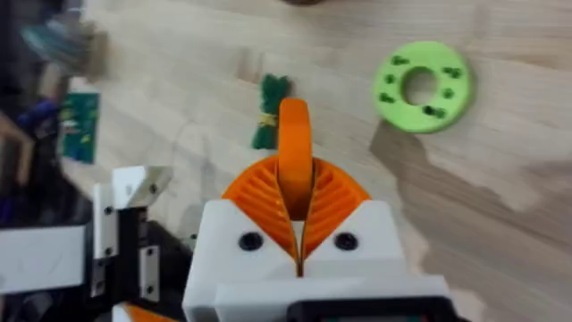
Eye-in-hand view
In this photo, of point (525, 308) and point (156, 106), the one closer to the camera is point (525, 308).
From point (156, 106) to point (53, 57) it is 335 mm.
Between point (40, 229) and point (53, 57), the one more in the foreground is point (40, 229).
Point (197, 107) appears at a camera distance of 533 mm.
